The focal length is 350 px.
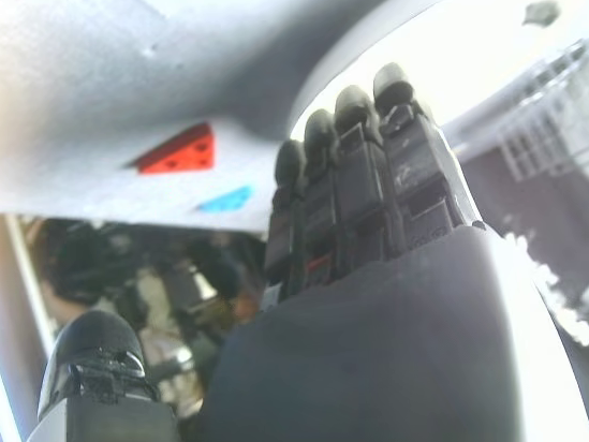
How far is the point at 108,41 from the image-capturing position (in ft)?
0.420

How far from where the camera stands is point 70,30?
0.117 m

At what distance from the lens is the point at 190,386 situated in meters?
2.262

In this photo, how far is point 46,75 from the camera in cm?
13.0

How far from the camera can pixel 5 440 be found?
14.47 inches

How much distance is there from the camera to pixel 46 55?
122mm

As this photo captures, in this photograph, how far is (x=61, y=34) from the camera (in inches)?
4.62

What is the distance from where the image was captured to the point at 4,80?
0.124 metres

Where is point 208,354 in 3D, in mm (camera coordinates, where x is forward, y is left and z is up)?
(2281, 547, -856)

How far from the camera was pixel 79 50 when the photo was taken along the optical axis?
127mm
